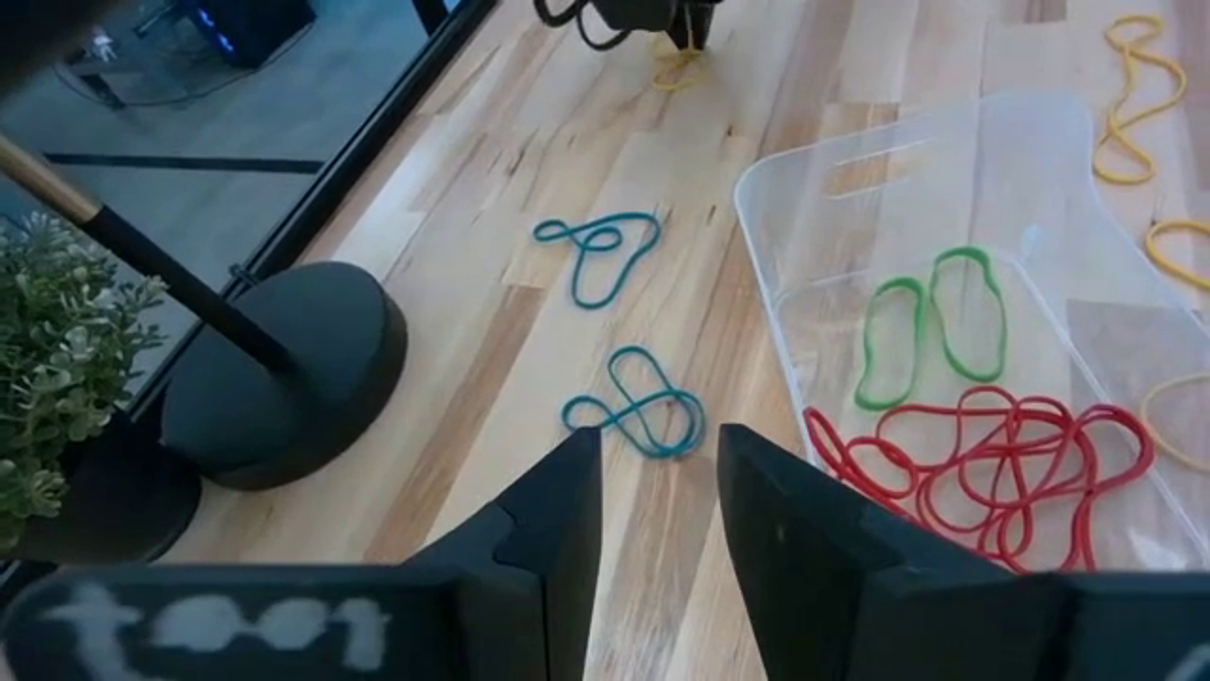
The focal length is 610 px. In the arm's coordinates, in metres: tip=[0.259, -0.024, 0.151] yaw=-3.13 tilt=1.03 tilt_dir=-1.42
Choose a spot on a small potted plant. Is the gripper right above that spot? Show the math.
Small potted plant: at (99, 492)
Going straight down, the gripper lands at: (733, 650)
Offset right in the image ≈ -0.294 m
Offset up in the image ≈ 0.074 m
Image right, in the arm's axes = (cos(yaw), sin(yaw)) = (cos(-3.13), sin(-3.13)) = (-1.000, -0.012)
Image up, in the arm's axes = (-sin(yaw), cos(yaw)) = (0.012, -1.000)
Move = offset right * image right + offset up * image up = -0.294 * (-1.000, -0.012) + 0.074 * (0.012, -1.000) = (0.295, -0.070) m
Target = tip + move = (0.259, -0.024) + (0.295, -0.070) = (0.554, -0.094) m
Distance to move = sqrt(0.295^2 + (-0.070)^2) = 0.303 m
Lined up (within 0.02 m)? 0.303 >= 0.02, so no
